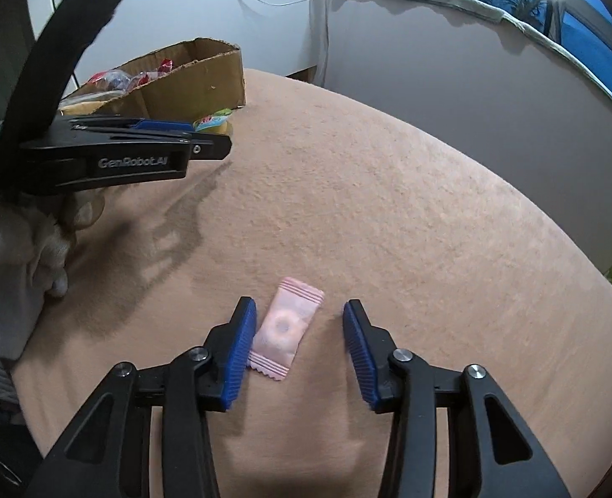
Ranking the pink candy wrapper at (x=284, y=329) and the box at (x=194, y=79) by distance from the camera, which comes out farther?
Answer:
It would be the box.
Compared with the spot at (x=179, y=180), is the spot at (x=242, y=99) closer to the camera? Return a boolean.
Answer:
False
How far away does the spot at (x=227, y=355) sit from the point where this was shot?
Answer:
Roughly 79 millimeters from the viewpoint.
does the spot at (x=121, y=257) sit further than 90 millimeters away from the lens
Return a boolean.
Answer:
True
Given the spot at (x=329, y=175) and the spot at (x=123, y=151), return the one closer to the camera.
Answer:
the spot at (x=123, y=151)
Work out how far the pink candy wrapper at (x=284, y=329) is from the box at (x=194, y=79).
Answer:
Roughly 212 millimeters.
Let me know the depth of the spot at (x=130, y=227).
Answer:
148 millimeters or so.
